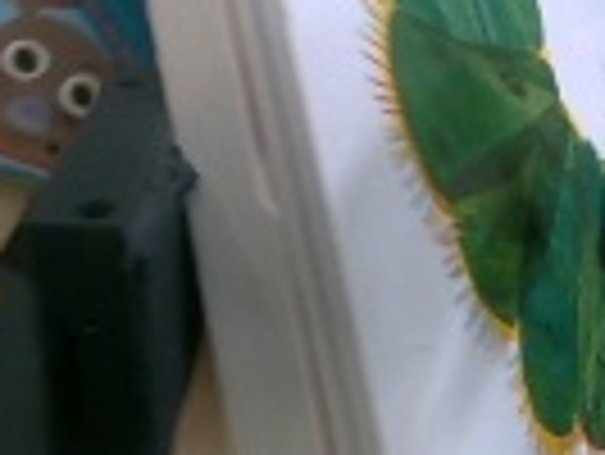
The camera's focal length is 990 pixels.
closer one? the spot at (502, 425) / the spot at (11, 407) The spot at (11, 407)
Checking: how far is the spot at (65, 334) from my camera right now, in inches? 3.0 inches
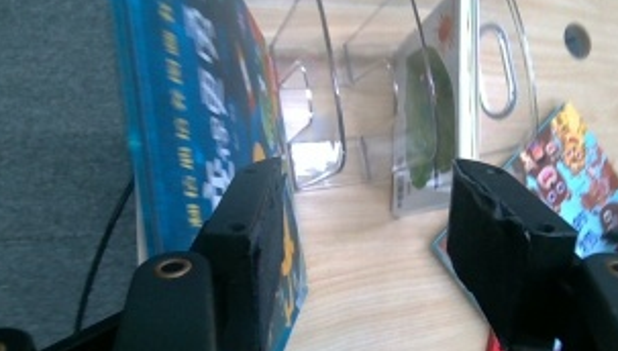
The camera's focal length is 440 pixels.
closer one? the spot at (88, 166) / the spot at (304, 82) The spot at (304, 82)
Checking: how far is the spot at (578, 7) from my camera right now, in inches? 23.3 inches
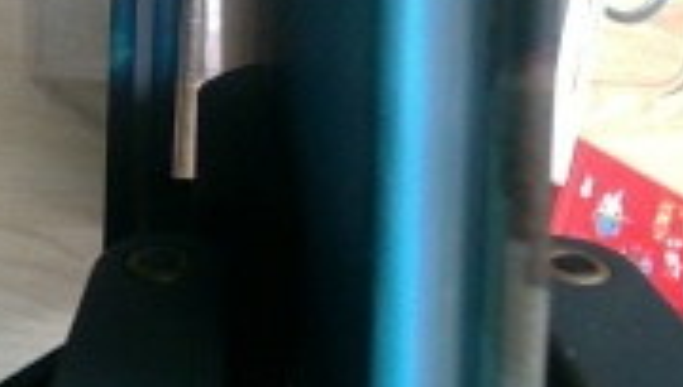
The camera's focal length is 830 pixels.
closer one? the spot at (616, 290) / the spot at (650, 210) The spot at (616, 290)
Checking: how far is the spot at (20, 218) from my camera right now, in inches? 13.6 inches
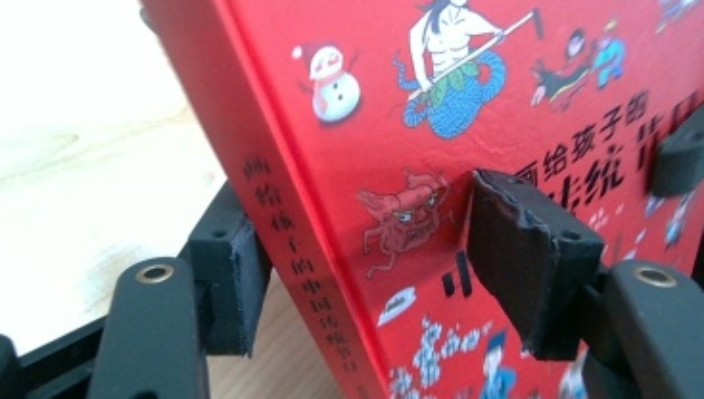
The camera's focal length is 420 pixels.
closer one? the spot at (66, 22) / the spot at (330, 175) The spot at (330, 175)
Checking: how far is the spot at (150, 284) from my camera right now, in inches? 2.6 inches
